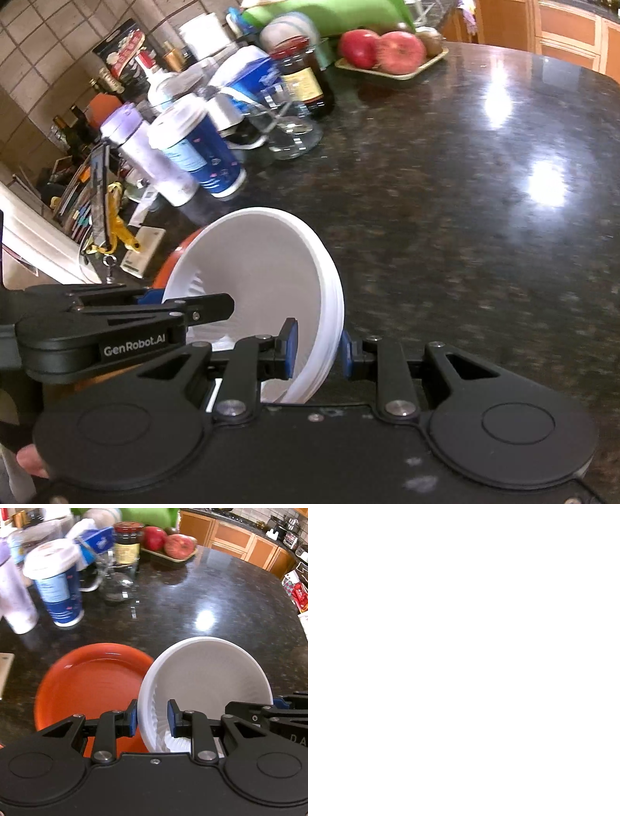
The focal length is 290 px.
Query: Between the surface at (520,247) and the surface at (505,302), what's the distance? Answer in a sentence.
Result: The distance separating the surface at (520,247) and the surface at (505,302) is roughly 58 mm.
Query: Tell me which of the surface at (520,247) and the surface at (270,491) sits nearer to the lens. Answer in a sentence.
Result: From the camera's viewpoint, the closer of the surface at (520,247) and the surface at (270,491) is the surface at (270,491).
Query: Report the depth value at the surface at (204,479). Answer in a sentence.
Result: The surface at (204,479) appears at a camera distance of 35 mm.
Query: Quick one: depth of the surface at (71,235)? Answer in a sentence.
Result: The depth of the surface at (71,235) is 602 mm.
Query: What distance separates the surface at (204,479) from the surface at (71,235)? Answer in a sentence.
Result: The actual distance between the surface at (204,479) and the surface at (71,235) is close to 894 mm.
